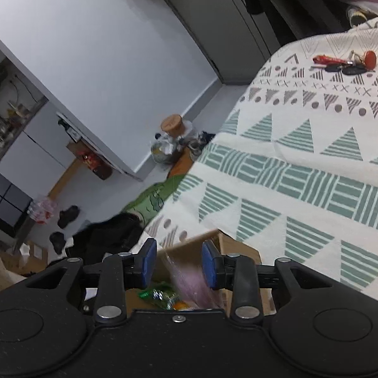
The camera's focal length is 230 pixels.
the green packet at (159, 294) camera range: 27.4 cm
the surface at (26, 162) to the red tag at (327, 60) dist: 246.7 cm
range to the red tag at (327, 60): 39.3 cm
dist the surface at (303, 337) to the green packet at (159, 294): 25.9 cm
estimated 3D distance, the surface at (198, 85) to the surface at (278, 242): 143.3 cm
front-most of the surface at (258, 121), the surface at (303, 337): the surface at (303, 337)
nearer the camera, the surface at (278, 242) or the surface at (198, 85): the surface at (278, 242)
